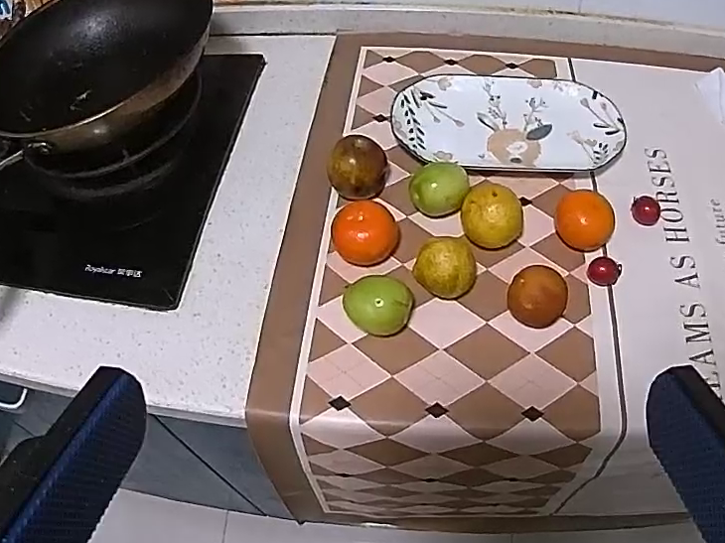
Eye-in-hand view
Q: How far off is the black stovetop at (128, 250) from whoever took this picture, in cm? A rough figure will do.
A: Roughly 60 cm.
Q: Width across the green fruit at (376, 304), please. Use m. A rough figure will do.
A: Looks like 0.06 m.
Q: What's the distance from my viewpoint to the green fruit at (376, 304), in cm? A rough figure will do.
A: Estimated at 52 cm.
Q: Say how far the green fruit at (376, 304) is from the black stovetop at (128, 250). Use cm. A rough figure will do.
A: About 28 cm.
